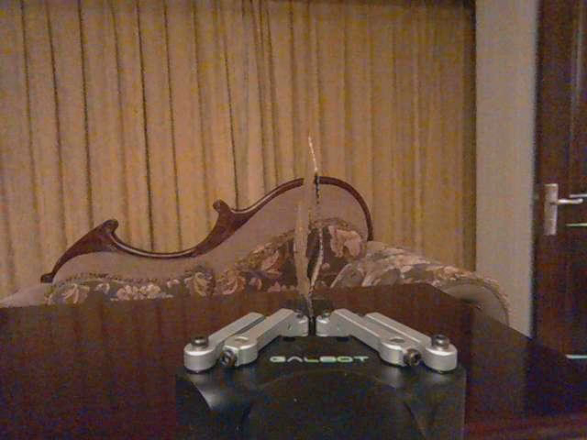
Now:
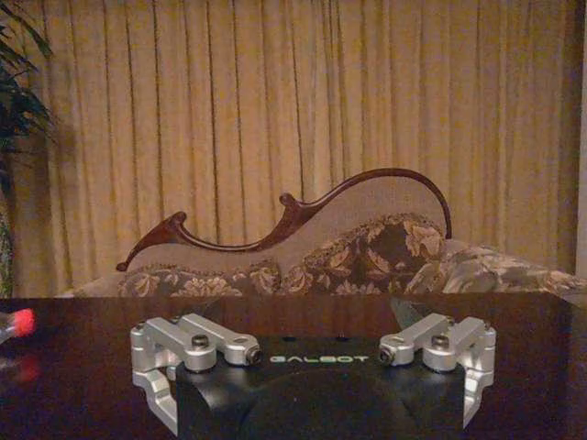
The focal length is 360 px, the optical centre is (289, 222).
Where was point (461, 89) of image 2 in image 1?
[381, 104]
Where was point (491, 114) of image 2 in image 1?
[407, 127]
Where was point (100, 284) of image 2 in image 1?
[22, 297]
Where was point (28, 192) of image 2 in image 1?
out of view
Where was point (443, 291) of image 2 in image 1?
[359, 287]
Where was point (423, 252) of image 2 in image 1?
[345, 253]
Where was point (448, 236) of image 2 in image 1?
[369, 239]
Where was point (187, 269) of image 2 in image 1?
[119, 277]
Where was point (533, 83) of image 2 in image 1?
[440, 101]
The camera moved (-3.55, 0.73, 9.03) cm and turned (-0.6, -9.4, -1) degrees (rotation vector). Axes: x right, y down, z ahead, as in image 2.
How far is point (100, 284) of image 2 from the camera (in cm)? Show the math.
Same point in image 1: (22, 297)
Lens distortion: small
With the camera's turn undone = (22, 297) rotated by (0.6, 9.4, 1) degrees = (104, 282)
Shift in x = 104 - 100 = 4 px, too small to triangulate
Depth ~ 160.7 cm
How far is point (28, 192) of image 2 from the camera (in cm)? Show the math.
Same point in image 1: out of view, so can't triangulate
Depth ~ 237.5 cm
